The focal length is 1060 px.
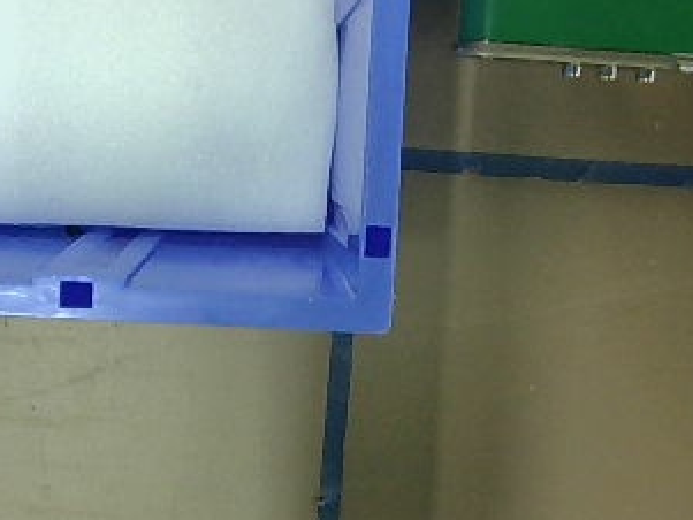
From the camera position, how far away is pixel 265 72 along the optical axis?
0.431 metres

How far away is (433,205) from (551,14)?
10.4 cm

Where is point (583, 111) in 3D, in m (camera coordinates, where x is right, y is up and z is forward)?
(0.104, 0.065, 0.473)

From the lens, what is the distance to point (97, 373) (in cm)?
47.3

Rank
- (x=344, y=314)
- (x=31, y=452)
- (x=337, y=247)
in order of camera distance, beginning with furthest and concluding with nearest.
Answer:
(x=31, y=452) > (x=337, y=247) > (x=344, y=314)

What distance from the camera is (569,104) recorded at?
47.2 cm

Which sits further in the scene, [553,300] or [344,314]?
[553,300]

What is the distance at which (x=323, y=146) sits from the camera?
437mm

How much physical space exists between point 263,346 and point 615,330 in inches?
6.23

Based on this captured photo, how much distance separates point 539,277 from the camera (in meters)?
0.482

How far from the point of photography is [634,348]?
489 millimetres

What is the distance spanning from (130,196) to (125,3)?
78mm

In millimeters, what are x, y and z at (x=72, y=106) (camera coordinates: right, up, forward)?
(-111, 62, 425)

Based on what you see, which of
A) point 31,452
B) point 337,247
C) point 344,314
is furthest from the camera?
point 31,452

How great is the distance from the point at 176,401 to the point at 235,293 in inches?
5.93

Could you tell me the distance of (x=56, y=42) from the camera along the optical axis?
1.383 ft

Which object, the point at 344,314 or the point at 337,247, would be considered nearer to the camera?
the point at 344,314

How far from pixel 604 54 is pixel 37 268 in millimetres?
225

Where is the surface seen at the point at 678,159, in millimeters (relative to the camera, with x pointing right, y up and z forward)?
(146, 44, 479)

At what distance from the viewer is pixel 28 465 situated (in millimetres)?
476

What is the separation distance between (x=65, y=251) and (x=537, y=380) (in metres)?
0.221

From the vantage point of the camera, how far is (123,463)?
1.571ft
